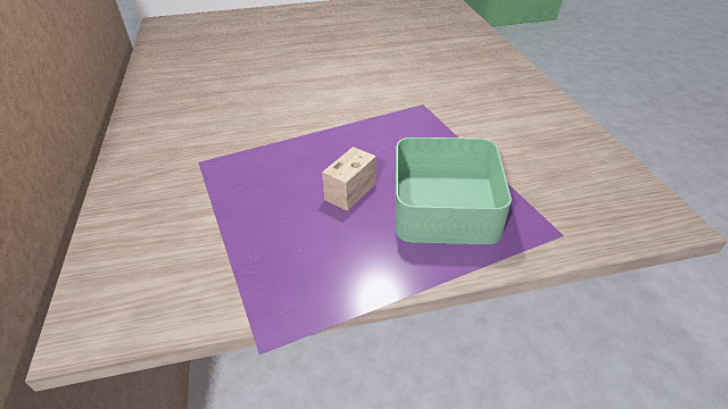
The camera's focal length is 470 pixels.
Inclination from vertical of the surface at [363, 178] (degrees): 0
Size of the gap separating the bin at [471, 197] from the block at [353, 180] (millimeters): 33
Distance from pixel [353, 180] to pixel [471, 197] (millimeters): 203
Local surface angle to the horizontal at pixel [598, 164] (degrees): 0
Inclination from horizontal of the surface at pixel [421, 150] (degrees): 90
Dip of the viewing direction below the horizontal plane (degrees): 42
